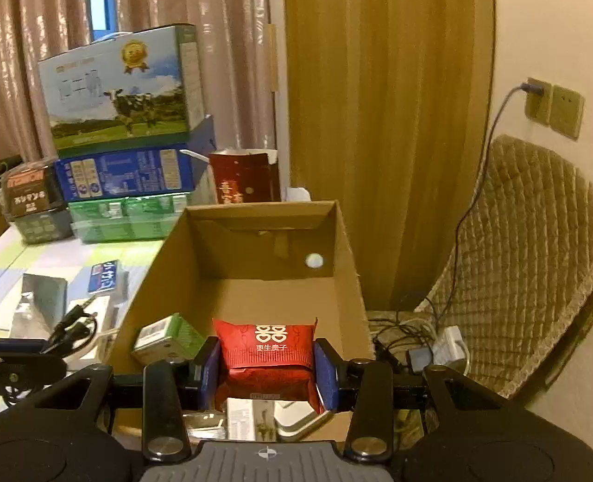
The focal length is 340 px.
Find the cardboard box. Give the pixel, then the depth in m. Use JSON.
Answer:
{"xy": [263, 230], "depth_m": 0.481}

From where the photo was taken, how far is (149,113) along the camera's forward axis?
1.642 feet

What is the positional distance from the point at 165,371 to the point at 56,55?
2.013ft

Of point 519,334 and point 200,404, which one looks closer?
point 200,404

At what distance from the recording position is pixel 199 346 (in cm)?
29.8

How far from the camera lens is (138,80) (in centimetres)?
46.8

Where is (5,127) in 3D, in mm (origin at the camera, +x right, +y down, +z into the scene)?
(-1552, -663, 1319)

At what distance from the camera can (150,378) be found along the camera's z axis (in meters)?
0.08

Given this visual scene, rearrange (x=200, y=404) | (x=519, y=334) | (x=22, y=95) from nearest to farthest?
(x=200, y=404)
(x=519, y=334)
(x=22, y=95)

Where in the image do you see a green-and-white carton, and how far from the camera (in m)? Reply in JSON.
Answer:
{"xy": [168, 341], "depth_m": 0.270}

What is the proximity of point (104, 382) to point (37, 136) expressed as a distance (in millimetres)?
1899

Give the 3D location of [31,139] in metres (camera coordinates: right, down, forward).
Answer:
(-1.323, -0.550, 1.333)

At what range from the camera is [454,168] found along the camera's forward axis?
818 mm

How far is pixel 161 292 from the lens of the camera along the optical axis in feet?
1.21

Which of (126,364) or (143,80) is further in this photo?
(143,80)

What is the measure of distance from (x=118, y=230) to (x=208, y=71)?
1.07 metres

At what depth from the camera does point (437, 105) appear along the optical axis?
0.73 m

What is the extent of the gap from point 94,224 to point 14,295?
0.713ft

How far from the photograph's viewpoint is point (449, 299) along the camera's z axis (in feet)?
2.73
